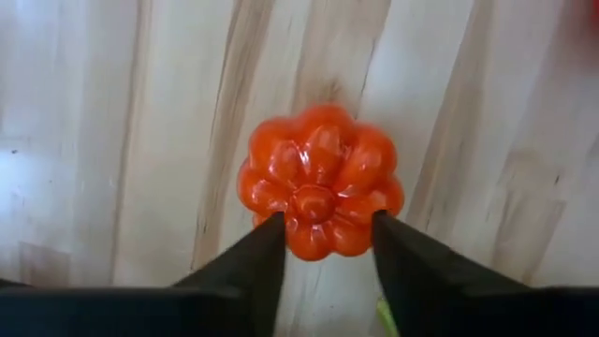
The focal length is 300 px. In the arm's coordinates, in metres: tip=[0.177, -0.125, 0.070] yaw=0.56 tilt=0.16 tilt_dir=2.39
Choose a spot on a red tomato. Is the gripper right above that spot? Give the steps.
Red tomato: at (317, 183)
Where the gripper would land: (327, 206)
Gap right in the picture ≈ -0.004 m
Gap up in the picture ≈ 0.010 m
Picture right, in the arm's axes = (cos(yaw), sin(yaw)) = (cos(0.56), sin(0.56)) = (0.847, 0.531)
Picture up, in the arm's axes = (-sin(yaw), cos(yaw)) = (-0.531, 0.847)
Move = gap right * picture right + gap up * picture up = -0.004 * (0.847, 0.531) + 0.010 * (-0.531, 0.847) = (-0.009, 0.006) m
New position = tip + move = (0.177, -0.125) + (-0.009, 0.006) = (0.168, -0.119) m
Distance to move = sqrt((-0.009)^2 + 0.006^2) = 0.011 m
Lined up (within 0.02 m)? 0.011 < 0.02, so yes
